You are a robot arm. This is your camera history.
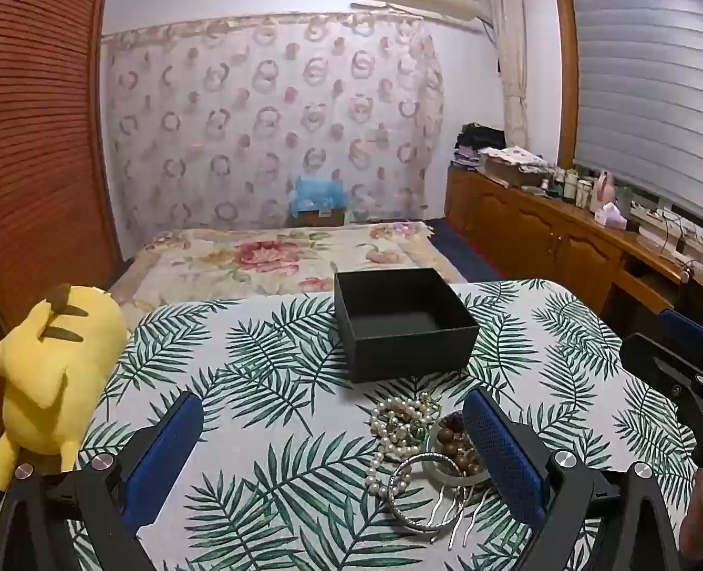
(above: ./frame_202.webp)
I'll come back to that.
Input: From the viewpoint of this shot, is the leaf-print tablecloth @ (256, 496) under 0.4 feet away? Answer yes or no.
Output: no
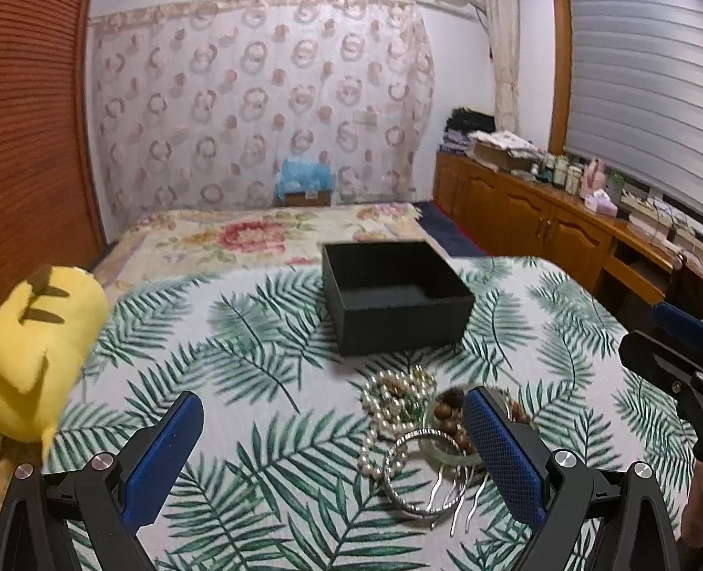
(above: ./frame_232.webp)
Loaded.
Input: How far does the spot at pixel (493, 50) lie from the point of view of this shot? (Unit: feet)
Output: 5.5
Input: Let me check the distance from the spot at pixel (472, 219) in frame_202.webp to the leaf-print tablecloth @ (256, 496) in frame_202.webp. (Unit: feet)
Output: 7.1
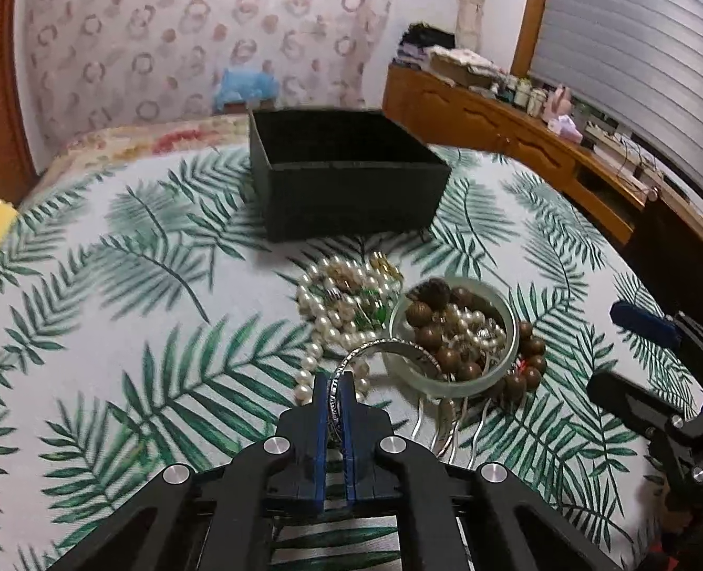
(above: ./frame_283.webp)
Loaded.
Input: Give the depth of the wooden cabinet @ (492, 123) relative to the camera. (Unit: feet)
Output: 4.4
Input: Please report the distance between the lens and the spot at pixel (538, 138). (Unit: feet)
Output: 3.7
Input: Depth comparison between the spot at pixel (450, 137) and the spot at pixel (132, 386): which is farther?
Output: spot at pixel (450, 137)
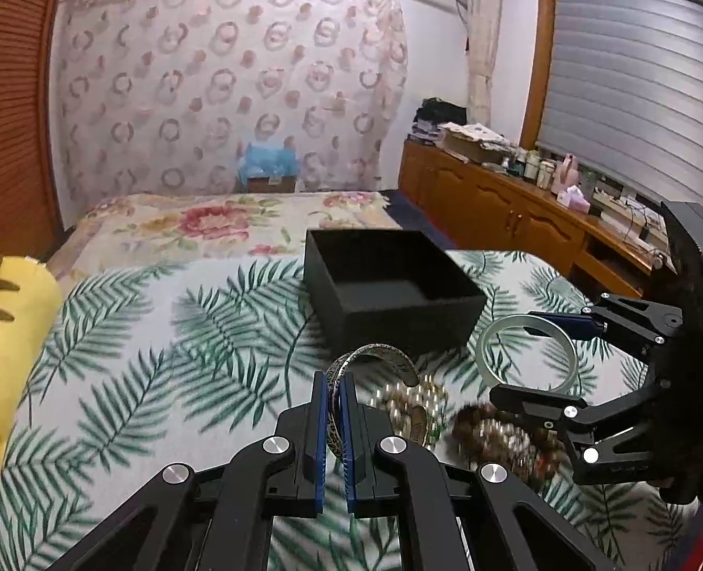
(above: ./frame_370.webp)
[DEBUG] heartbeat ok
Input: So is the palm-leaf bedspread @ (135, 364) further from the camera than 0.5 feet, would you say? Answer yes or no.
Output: yes
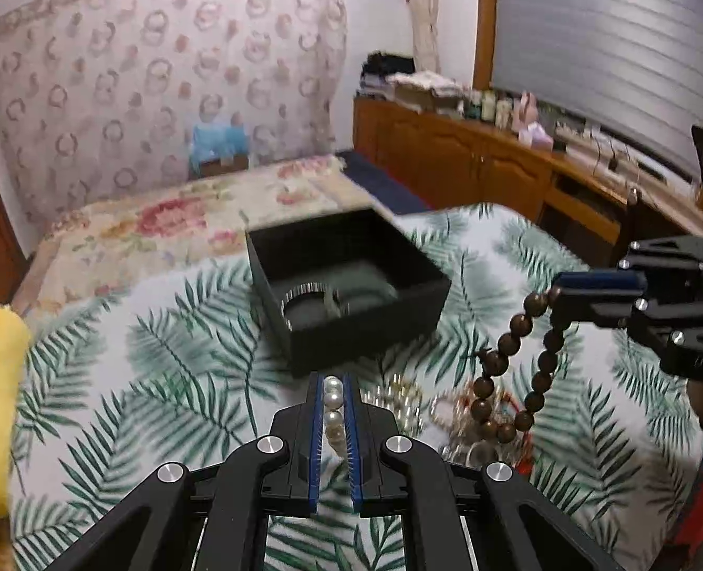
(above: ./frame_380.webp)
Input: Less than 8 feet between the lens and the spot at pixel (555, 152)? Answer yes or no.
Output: yes
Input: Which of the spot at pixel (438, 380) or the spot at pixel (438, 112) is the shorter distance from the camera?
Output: spot at pixel (438, 380)
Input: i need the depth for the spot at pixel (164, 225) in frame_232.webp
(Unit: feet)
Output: 3.9
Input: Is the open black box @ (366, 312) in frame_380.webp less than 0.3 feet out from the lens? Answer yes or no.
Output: no
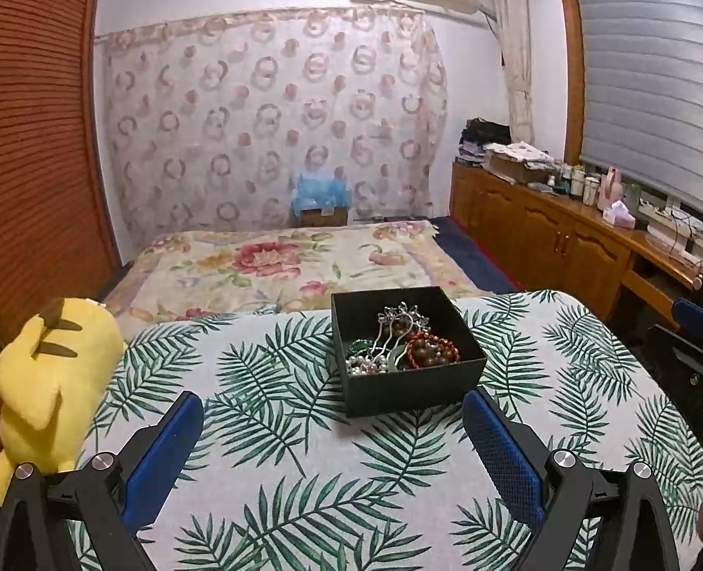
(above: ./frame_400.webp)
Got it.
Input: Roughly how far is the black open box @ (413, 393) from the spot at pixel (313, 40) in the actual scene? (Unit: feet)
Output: 7.0
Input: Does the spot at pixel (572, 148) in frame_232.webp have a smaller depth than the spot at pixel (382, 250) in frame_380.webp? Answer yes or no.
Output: no
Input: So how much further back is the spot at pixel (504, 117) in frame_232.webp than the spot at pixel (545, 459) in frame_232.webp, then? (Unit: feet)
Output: 5.7
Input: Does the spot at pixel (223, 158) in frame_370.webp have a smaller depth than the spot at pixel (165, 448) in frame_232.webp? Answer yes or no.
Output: no
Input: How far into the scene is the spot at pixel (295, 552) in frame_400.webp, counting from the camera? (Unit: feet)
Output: 0.5
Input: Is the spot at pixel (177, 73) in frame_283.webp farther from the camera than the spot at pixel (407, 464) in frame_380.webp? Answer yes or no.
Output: yes
